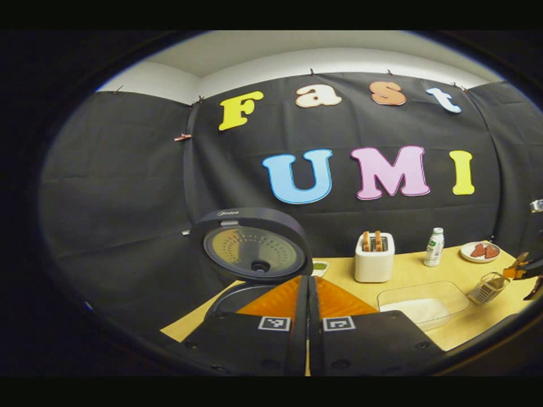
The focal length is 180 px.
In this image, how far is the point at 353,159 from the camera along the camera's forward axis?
74.5 cm

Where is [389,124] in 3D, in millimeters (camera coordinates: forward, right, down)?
(633, 527, -438)

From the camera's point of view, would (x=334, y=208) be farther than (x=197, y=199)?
No

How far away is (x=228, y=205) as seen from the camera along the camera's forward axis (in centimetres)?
99.9

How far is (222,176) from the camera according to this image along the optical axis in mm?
976

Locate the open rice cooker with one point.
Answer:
[250, 260]

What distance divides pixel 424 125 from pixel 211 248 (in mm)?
992

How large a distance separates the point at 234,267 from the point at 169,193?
82.2 centimetres

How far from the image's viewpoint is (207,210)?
1064mm

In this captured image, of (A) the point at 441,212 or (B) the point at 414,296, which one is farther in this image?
(A) the point at 441,212

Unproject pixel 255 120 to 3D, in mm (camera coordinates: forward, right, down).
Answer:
(866, -105, -496)

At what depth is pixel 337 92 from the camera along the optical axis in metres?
0.691

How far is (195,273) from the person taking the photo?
41.19 inches

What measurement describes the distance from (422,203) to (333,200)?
443 millimetres

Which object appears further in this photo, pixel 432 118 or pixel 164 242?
pixel 164 242

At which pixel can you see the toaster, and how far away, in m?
(374, 257), 0.476 m

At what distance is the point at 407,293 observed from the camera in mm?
363

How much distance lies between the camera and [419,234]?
63.5cm

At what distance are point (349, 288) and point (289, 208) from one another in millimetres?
512
